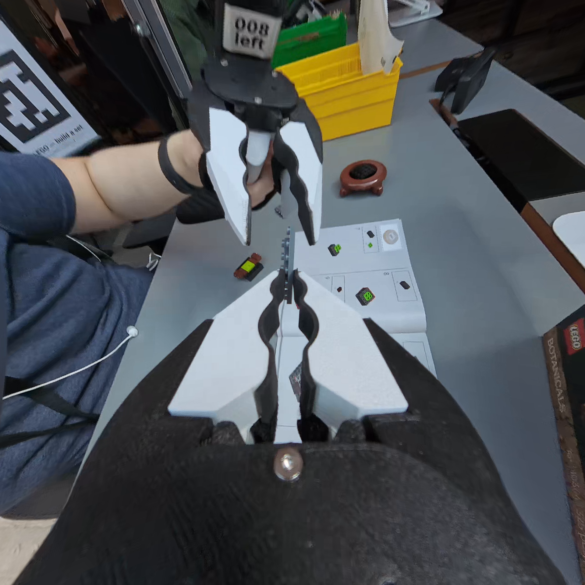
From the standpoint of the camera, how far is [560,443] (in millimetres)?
201

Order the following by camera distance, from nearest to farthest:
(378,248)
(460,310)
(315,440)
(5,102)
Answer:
(315,440) → (460,310) → (378,248) → (5,102)

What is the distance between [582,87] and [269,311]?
2777mm

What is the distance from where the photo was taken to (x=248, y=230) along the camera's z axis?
150 millimetres

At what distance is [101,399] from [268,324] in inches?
14.99

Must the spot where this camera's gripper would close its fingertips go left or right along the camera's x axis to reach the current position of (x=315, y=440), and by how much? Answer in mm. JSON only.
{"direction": "right", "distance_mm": 25}

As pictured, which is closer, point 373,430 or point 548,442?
point 373,430

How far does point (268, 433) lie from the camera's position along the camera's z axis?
0.259 m

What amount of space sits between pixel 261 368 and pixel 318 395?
0.061ft

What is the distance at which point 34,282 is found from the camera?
0.287 m

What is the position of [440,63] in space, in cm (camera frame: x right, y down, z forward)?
(38.7, -59.8, 64.1)

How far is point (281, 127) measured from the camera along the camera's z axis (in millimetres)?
198

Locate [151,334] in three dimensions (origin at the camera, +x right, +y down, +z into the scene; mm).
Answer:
(-213, 64, 373)

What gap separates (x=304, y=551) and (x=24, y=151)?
110.8cm

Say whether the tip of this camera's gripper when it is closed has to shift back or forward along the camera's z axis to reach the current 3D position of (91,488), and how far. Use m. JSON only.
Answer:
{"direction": "back", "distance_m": 0.103}

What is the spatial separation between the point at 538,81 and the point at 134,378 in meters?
2.987

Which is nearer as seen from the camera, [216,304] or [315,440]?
[315,440]

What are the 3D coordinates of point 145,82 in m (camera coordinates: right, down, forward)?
(-0.682, -0.976, 1.140)

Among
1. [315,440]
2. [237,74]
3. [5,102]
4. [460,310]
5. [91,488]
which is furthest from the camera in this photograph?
[5,102]

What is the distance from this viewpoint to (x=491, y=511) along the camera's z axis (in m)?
0.047

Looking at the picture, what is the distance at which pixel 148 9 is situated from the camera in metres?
0.583

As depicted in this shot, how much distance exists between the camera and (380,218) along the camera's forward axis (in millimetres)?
393

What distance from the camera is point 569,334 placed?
0.685 feet

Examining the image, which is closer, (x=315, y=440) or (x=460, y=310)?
(x=315, y=440)

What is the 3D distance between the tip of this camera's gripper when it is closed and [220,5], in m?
0.180

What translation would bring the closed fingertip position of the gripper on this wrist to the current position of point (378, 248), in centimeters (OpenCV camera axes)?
(12.8, -5.2, 20.8)

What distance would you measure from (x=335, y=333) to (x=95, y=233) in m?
2.464
